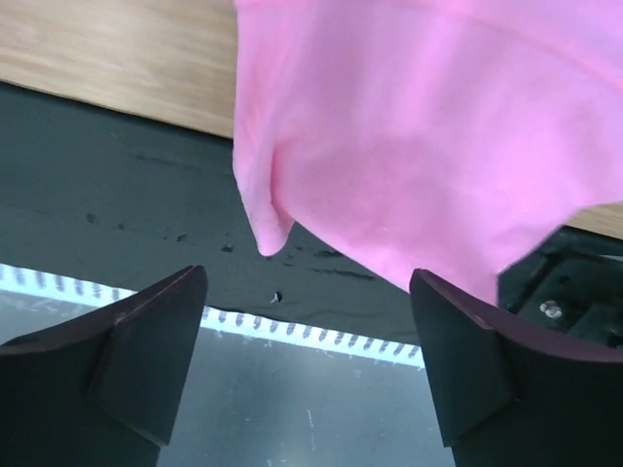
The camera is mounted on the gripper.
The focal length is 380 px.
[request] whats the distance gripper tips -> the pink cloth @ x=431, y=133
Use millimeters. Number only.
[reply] 92
